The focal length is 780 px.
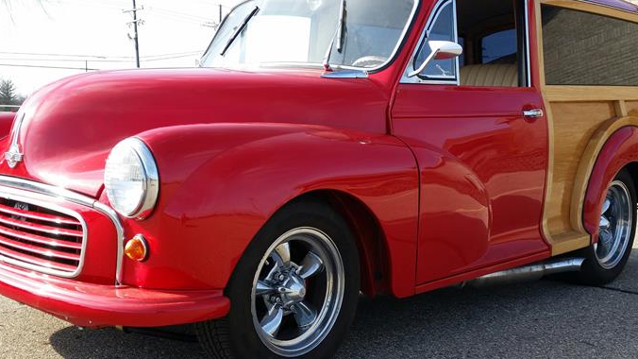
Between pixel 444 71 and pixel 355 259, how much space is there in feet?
3.90

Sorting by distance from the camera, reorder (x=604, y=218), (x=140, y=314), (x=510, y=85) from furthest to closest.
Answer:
(x=604, y=218)
(x=510, y=85)
(x=140, y=314)

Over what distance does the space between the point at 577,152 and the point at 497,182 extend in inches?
36.7

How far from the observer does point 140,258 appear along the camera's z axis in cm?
278

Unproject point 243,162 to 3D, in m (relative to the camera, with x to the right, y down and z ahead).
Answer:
(-0.28, -0.06, 2.91)

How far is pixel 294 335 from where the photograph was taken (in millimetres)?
3278

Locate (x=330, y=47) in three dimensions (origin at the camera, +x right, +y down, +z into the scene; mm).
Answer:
(59, -655, 3900)

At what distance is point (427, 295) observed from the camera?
4.67m

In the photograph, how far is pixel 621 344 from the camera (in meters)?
3.82

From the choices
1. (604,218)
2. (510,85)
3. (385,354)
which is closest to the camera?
(385,354)

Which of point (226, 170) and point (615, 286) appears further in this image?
point (615, 286)

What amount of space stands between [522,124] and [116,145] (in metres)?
2.36

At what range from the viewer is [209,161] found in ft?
9.34

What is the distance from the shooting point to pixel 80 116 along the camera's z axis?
3.34 m

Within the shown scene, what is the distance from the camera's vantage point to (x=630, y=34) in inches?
213

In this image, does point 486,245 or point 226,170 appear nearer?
point 226,170

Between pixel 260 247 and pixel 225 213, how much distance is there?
0.24m

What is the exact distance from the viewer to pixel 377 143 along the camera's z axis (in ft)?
11.4

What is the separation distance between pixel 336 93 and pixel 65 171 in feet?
4.10

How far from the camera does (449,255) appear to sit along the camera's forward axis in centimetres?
375

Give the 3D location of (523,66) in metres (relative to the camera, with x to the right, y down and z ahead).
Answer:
(1.16, -0.64, 4.44)

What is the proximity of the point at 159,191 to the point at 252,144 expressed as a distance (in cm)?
44

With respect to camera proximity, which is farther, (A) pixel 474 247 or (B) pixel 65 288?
(A) pixel 474 247
